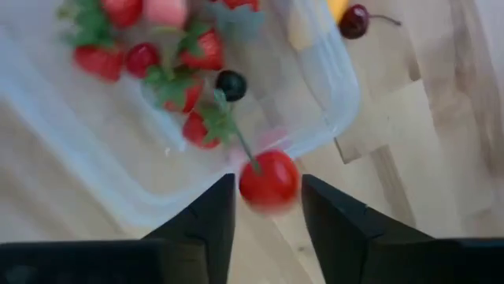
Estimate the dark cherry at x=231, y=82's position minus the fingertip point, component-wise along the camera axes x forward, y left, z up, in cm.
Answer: 8.0, 2.4, 6.2
